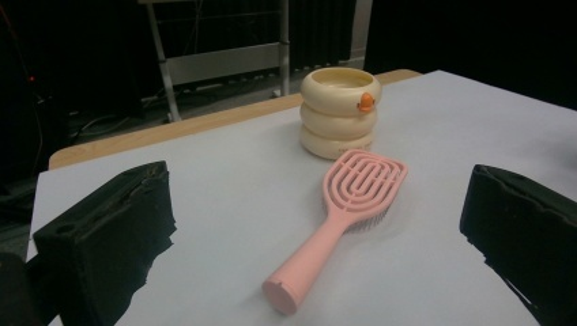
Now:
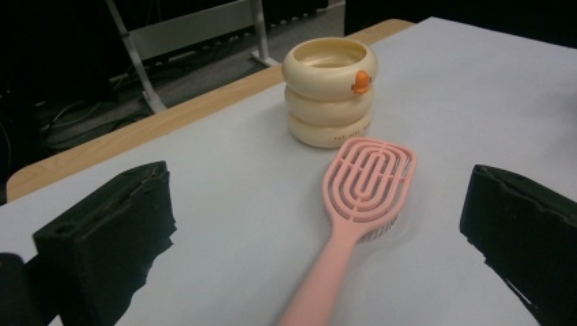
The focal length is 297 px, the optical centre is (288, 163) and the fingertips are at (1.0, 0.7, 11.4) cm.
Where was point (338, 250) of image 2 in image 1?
[329, 232]
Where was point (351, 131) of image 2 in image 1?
[354, 146]
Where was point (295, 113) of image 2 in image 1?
[307, 125]
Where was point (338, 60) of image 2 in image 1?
[348, 86]
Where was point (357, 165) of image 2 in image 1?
[355, 169]
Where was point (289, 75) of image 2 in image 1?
[305, 92]
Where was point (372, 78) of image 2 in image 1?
[375, 100]
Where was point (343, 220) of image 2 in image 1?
[337, 209]
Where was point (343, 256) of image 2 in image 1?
[332, 237]
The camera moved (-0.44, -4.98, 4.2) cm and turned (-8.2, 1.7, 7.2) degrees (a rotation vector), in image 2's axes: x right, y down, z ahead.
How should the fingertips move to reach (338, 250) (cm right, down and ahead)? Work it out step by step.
In image 1: (329, 232)
Lens distortion: small
Corrected for the turn = (329, 232) rotated by (8.2, -1.7, -7.2) degrees = (325, 183)
Parallax in y = 183 − 250 = -67 px
Pixels from centre = 183 − 163 = 20 px
Depth = (focal length × move down − pixels from centre × move ahead) / parallax = (297 × (-4.98) − 20 × 4.2) / (-67) = (-1479.06 − 84) / (-67) = -1563.06 / (-67) = 23.3 cm
Right of the camera = (x − centre x) × depth / focal length = (338 − 288) × 23.3 / 297 = 3.9 cm
Down from the camera = (y − centre y) × depth / focal length = (250 − 163) × 23.3 / 297 = 6.8 cm
Offset = (right, down, depth) − fingertips = (3.9, 6.8, 23.3) − (1.0, 0.7, 11.4) = (2.9, 6.1, 11.9) cm
Between the fingers? no
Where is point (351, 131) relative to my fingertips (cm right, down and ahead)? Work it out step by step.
In image 1: (354, 146)
Lens distortion: small
Corrected for the turn = (354, 146) rotated by (8.2, -1.7, -7.2) degrees = (341, 95)
Parallax in y = 95 − 131 = -36 px
Pixels from centre = 95 − 163 = -68 px
Depth = (focal length × move down − pixels from centre × move ahead) / parallax = (297 × (-4.98) − (-68) × 4.2) / (-36) = (-1479.06 − (-285.6)) / (-36) = -1193.46 / (-36) = 33.2 cm
Right of the camera = (x − centre x) × depth / focal length = (351 − 288) × 33.2 / 297 = 7.0 cm
Down from the camera = (y − centre y) × depth / focal length = (131 − 163) × 33.2 / 297 = -3.6 cm
Offset = (right, down, depth) − fingertips = (7.0, -3.6, 33.2) − (1.0, 0.7, 11.4) = (6.0, -4.3, 21.8) cm
Between the fingers? no
